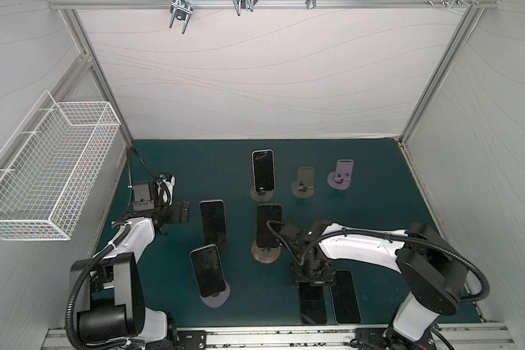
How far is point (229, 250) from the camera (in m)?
0.929
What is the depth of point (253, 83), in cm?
106.1
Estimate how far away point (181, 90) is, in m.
1.088
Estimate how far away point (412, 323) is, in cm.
59.8
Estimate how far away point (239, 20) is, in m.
0.891
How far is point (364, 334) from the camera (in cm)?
76.8
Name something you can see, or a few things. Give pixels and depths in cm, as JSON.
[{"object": "phone from grey stand", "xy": [342, 287], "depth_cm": 83.8}, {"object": "grey round phone stand", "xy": [302, 187], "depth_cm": 103.9}, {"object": "phone on wooden stand", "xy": [269, 220], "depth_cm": 79.6}, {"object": "phone on white stand", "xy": [264, 177], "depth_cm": 101.1}, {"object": "metal clamp on crossbar", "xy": [182, 9], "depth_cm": 82.0}, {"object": "wooden round phone stand", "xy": [266, 255], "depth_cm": 91.2}]
